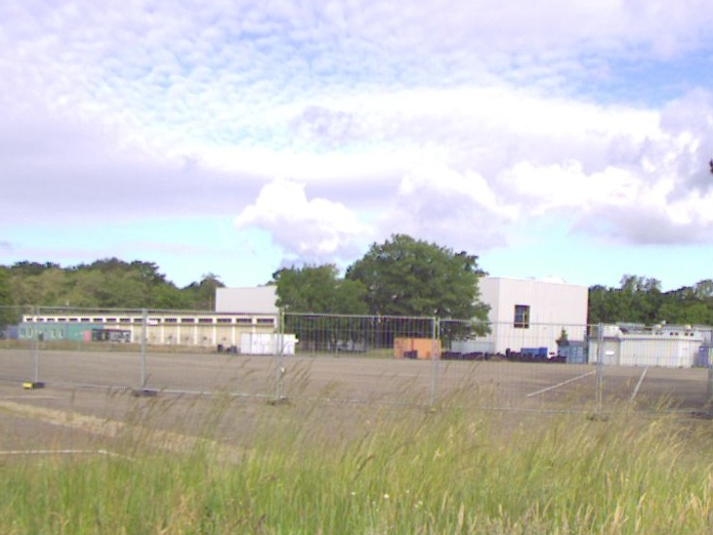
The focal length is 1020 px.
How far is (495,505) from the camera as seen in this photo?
215 inches

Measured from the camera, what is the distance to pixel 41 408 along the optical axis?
1960 centimetres

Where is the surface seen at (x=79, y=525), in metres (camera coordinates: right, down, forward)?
(-1.31, 1.18, 4.76)

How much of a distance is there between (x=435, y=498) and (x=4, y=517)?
239 centimetres

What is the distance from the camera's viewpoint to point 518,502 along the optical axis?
17.1 feet

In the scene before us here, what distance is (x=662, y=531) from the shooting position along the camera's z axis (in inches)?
240

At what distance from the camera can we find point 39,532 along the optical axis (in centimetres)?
503

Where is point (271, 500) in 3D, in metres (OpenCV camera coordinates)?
(-0.45, 1.22, 5.42)

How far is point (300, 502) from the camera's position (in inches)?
223

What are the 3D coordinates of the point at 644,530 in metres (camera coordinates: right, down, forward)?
(1.77, 1.55, 6.05)

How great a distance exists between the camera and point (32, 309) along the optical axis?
84.2 feet

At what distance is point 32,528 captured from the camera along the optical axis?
5193 millimetres

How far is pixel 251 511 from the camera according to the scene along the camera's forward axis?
17.2 feet
